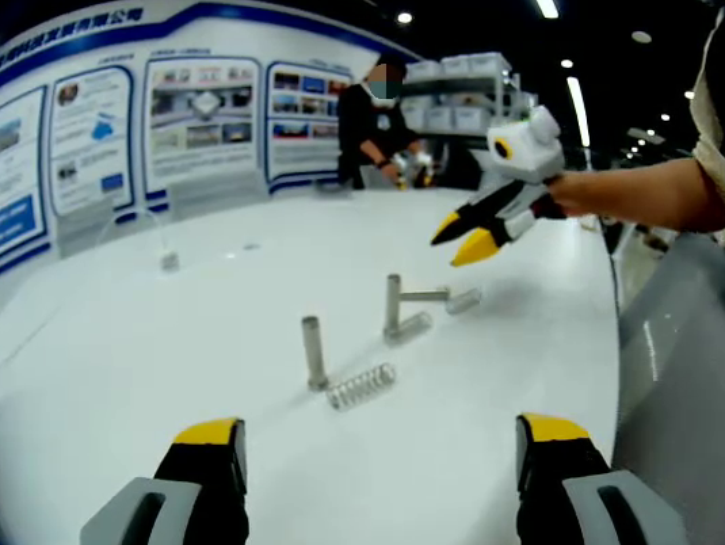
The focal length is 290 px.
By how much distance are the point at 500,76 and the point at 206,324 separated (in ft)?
8.53

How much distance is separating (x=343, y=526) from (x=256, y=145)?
2414 mm

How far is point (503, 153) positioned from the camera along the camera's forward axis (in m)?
0.27

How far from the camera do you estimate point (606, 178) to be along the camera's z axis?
229 mm

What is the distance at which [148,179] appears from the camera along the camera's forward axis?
5.006 feet

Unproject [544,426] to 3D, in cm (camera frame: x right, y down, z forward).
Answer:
(6.6, 5.5, 7.8)

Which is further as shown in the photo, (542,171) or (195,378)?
(542,171)

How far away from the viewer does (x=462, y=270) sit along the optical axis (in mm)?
426

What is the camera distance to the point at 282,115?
6.916 feet

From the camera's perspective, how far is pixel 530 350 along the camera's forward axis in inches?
9.29

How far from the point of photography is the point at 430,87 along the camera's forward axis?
2.47m

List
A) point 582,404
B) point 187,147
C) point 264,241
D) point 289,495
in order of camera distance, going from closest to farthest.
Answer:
point 289,495 → point 582,404 → point 264,241 → point 187,147

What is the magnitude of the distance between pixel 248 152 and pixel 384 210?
1.69 m

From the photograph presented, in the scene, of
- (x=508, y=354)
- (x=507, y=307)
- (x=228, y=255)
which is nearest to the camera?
(x=508, y=354)

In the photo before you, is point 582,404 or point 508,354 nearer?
point 582,404

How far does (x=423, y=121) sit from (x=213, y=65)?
199.2 centimetres

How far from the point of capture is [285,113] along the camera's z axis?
211.8 cm

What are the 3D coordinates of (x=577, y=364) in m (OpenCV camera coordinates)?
(0.206, 0.086, 0.209)

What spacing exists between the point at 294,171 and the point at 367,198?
149.5cm

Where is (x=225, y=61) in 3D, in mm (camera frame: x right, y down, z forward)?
(-1067, -1630, 1585)

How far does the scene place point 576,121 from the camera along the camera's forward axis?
2982mm

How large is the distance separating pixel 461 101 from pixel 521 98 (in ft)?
2.13

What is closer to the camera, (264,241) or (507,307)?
(507,307)
